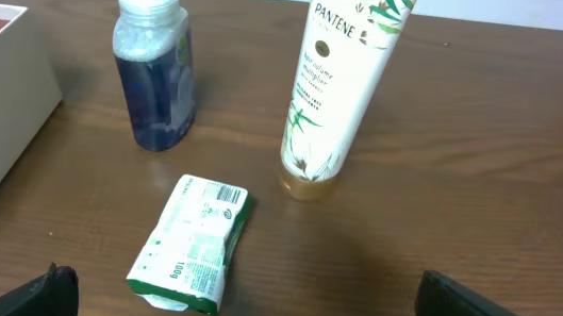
<question>Is the white Pantene tube at (360, 11) positioned less than 6 centimetres from the arm's fingertips? (Y/N)</question>
<answer>N</answer>
<question>What's the forward offset of the green-white packet at (178, 272) from the fingertips along the tool axis in centimetres? Round it. Just the number.</question>
<answer>8</answer>
<question>Please say if the green-white packet at (178, 272) is on the left or right of the tool.</question>
<answer>left</answer>
